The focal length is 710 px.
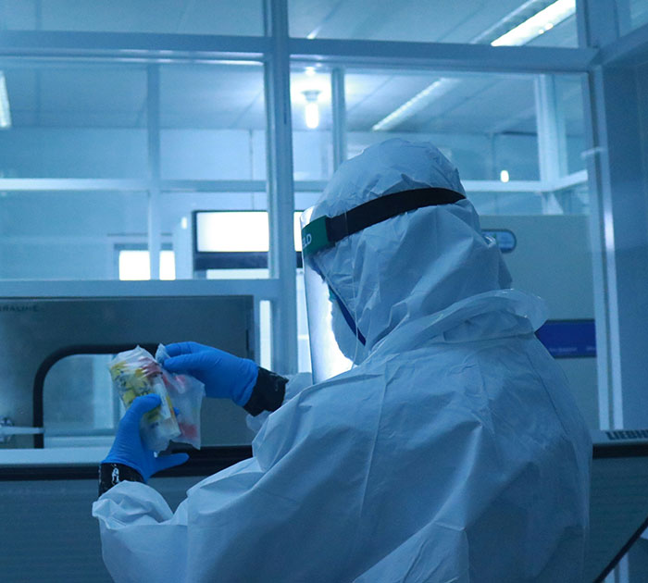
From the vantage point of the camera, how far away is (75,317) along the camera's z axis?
1785 millimetres

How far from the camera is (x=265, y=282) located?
6.05 feet

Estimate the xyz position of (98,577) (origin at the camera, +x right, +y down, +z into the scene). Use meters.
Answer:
(-0.36, 0.45, 1.13)

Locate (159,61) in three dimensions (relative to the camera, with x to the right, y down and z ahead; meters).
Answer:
(-0.43, -0.61, 1.87)

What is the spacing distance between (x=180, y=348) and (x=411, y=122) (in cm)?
379

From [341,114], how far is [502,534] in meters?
1.87

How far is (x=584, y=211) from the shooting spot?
3.27m

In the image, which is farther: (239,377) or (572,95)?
(572,95)

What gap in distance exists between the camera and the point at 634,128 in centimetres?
207

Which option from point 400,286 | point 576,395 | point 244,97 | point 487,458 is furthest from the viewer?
point 244,97

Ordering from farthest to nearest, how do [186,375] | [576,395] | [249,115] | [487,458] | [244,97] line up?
[249,115] > [244,97] > [576,395] > [186,375] > [487,458]

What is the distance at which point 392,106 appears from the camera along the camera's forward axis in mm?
3855

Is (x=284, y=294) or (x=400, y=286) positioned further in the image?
(x=284, y=294)

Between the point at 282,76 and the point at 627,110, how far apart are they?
3.34 feet

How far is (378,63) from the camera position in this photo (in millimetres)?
1977

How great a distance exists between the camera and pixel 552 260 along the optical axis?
107 inches

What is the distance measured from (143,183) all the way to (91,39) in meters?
0.98

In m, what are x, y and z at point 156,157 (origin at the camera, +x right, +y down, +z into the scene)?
(-0.56, -0.45, 2.38)

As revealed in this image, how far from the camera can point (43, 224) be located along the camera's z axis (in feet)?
16.1

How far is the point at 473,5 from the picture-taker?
2.11 metres

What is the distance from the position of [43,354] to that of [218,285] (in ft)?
1.54

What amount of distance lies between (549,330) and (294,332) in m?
1.23

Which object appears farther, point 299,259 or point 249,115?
point 249,115
